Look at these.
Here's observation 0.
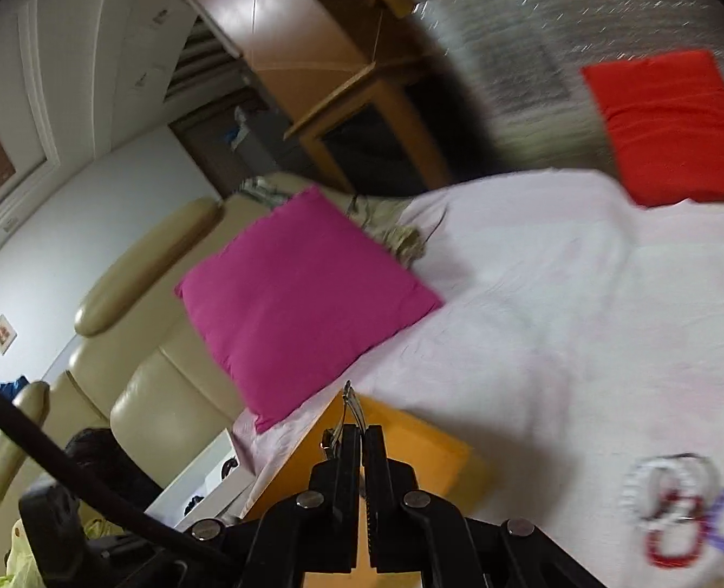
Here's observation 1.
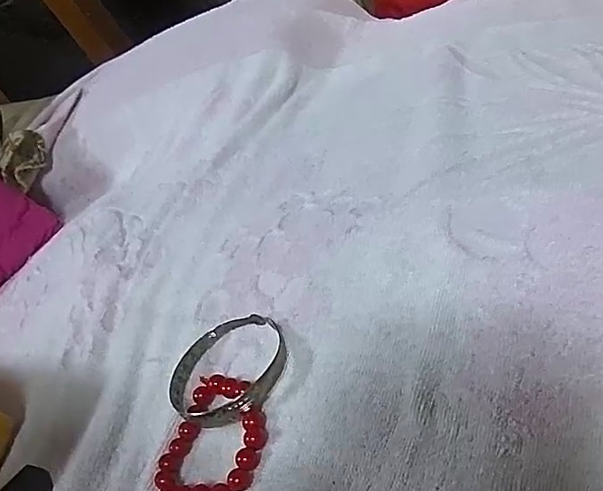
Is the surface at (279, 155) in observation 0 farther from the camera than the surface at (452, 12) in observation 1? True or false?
True
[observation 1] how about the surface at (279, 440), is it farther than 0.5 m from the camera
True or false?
False
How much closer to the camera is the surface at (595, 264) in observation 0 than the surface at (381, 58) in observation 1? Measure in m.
0.09 m
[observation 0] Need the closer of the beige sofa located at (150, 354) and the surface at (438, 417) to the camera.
The surface at (438, 417)
